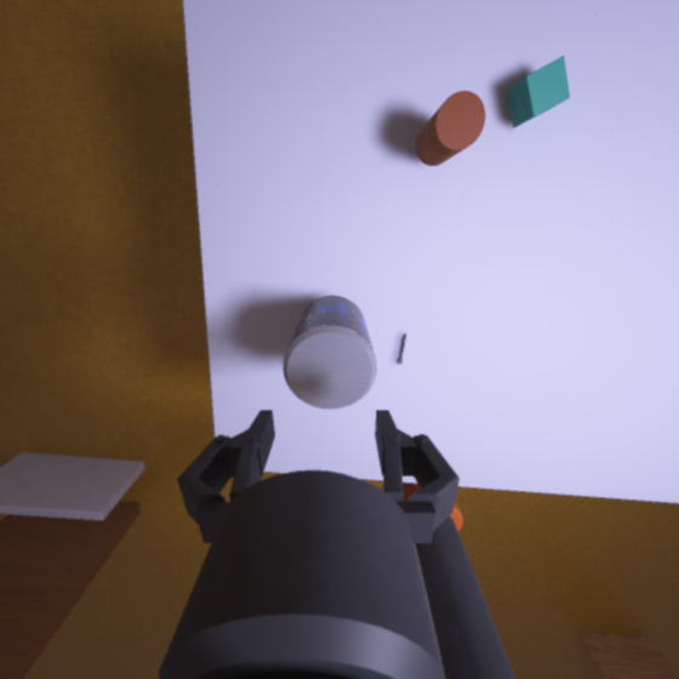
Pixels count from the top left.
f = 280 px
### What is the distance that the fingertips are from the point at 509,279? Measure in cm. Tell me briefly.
Looks like 25.8 cm.

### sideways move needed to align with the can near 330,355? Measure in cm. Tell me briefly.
0.2 cm right.

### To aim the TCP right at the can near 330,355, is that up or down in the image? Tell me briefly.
Up.

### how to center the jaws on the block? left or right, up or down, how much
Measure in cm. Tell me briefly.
Jog 16.4 cm right and 20.9 cm up.

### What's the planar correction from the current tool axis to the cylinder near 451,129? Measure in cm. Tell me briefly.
Slide 9.0 cm right and 17.8 cm up.

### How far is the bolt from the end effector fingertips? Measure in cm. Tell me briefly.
That's about 17.7 cm.

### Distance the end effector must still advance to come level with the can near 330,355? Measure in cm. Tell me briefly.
I'd say 5.2 cm.

